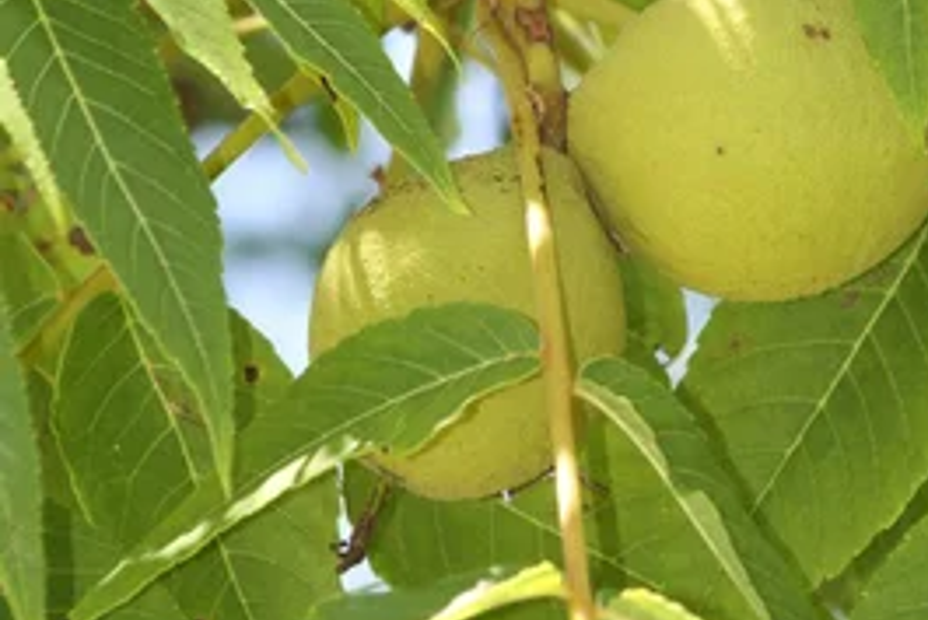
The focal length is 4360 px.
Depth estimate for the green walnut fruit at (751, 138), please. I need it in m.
0.622 metres
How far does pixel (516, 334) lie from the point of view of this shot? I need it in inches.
23.1 inches
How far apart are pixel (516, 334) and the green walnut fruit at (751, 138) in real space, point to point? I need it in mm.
56 millimetres
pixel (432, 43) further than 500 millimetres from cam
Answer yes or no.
yes
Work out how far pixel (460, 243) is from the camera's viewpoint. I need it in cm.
61.7 centimetres
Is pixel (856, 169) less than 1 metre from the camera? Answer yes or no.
yes
